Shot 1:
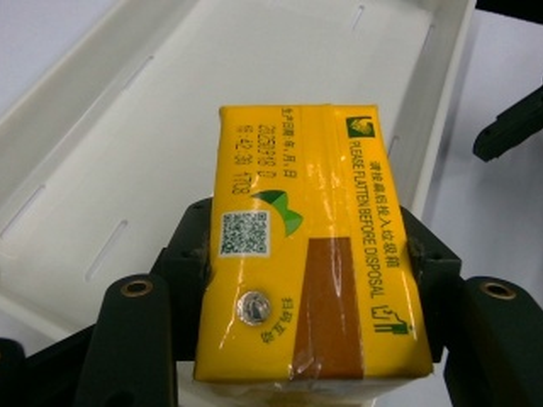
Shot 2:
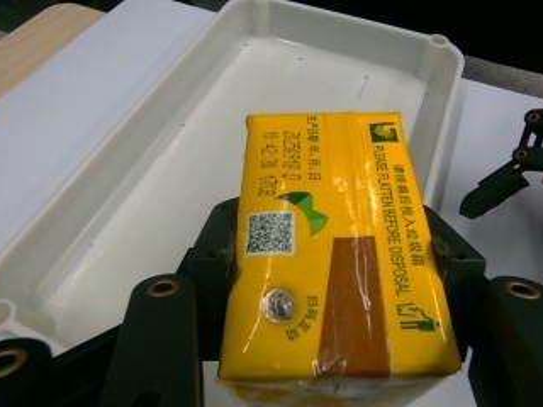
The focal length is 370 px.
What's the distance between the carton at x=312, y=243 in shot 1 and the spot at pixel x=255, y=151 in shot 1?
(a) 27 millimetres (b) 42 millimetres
a
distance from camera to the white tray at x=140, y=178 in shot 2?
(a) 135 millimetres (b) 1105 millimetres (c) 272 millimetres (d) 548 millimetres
c
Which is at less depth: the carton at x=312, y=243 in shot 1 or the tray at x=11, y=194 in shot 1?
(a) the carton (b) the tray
a
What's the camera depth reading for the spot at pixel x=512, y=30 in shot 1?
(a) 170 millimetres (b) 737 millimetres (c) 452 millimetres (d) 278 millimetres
d
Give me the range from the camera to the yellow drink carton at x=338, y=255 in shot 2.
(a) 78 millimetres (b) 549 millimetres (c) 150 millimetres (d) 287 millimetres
a
